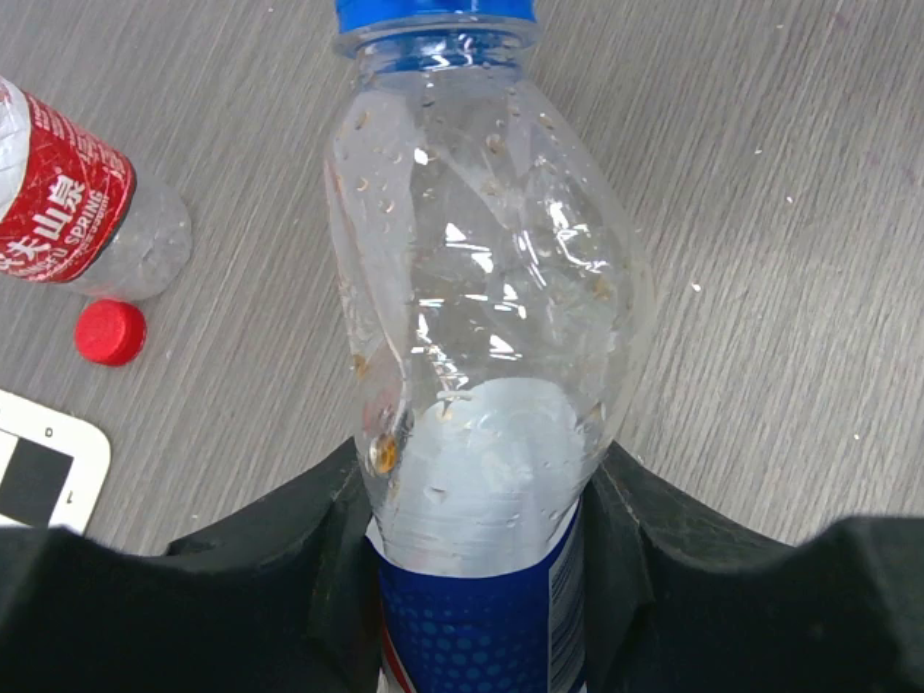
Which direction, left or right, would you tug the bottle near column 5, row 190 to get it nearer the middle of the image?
right
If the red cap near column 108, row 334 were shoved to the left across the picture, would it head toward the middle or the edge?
the edge
